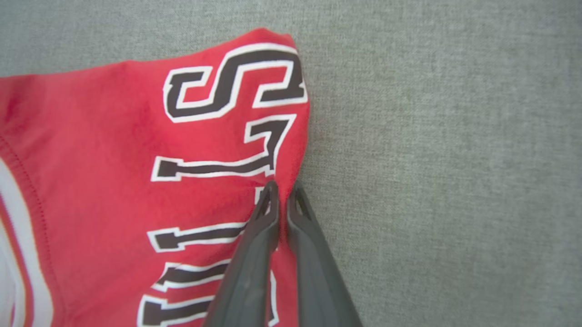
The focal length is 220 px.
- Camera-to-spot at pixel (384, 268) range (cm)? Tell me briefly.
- Roughly 9.5 centimeters from the viewpoint.
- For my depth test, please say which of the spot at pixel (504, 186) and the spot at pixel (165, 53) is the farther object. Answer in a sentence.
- My answer is the spot at pixel (165, 53).
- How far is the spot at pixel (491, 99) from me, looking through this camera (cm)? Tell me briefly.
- Estimated at 8.5 centimeters.
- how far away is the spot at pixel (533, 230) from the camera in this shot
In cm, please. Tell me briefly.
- 8.2 centimeters.
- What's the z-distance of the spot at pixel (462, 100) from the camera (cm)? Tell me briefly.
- Close to 8.7 centimeters.
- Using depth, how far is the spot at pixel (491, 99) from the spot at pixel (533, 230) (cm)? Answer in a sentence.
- It comes to 5.4 centimeters.
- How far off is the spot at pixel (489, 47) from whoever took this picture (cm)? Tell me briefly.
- Estimated at 8.6 centimeters.
